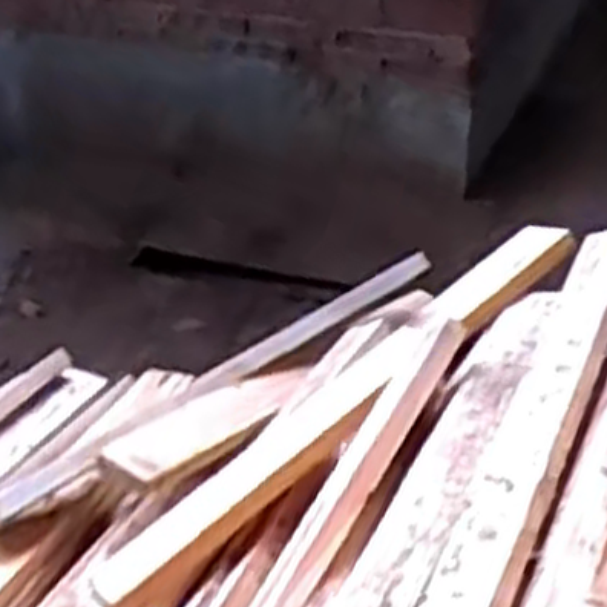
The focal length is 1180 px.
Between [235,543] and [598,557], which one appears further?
[235,543]

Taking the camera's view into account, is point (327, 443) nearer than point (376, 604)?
No

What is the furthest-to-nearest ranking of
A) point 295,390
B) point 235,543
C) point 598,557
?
point 295,390, point 235,543, point 598,557

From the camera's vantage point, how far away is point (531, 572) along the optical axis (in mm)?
737

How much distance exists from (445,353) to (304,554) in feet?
0.622

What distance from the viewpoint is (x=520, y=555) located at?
0.728 meters

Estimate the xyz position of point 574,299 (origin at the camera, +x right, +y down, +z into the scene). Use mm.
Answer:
(223, -3, 956)

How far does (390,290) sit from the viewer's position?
4.019ft

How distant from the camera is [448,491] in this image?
79.7 centimetres

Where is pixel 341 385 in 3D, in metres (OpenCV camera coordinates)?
(0.034, 0.074, 1.066)

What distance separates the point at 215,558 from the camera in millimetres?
921

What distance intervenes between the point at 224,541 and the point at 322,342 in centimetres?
29.3

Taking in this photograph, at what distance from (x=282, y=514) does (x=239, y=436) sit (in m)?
0.135

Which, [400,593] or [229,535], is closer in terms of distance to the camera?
[400,593]

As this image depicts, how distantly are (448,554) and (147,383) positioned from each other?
1.946ft

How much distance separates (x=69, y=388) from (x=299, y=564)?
593mm

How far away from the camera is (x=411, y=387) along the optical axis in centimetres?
89.7

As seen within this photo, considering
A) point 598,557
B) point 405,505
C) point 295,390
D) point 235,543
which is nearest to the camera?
point 598,557

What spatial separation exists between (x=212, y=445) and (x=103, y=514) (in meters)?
0.109

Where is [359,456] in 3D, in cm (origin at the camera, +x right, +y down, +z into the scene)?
(4.2, 11.4, 88.7)

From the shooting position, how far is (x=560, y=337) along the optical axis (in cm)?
91.5

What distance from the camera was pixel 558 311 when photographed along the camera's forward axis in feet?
3.131

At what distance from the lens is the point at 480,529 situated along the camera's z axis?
2.471 ft
